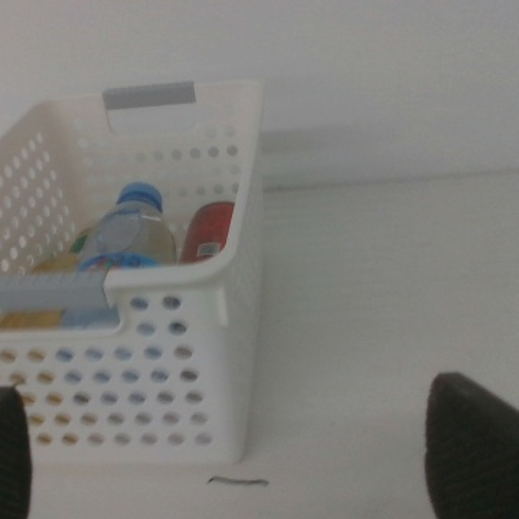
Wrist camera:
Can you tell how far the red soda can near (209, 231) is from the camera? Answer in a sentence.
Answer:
The camera is 18.4 inches from the red soda can near (209, 231).
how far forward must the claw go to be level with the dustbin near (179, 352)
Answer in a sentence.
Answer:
It's 6.7 inches.
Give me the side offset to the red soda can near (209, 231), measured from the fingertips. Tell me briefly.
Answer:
Looks like 0.1 inches left.
